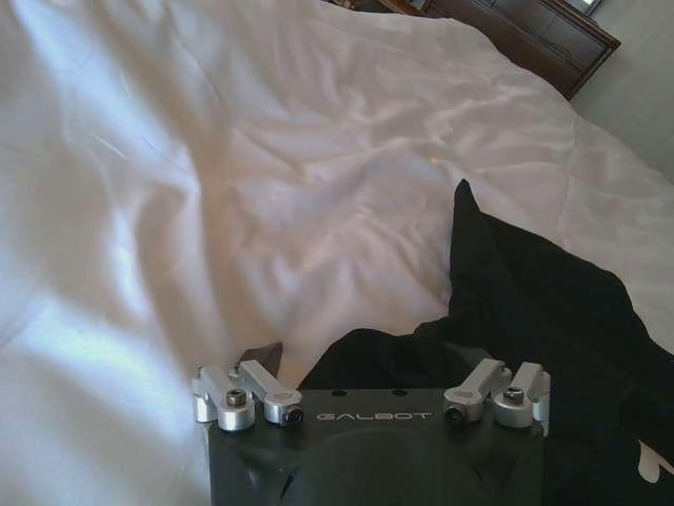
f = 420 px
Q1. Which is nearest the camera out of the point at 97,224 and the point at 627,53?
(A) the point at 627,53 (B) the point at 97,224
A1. (B) the point at 97,224

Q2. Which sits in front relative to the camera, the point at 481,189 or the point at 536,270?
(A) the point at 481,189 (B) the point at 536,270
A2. (B) the point at 536,270

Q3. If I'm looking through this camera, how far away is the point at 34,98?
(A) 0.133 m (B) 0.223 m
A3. (B) 0.223 m

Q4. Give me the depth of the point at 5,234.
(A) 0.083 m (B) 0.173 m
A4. (B) 0.173 m

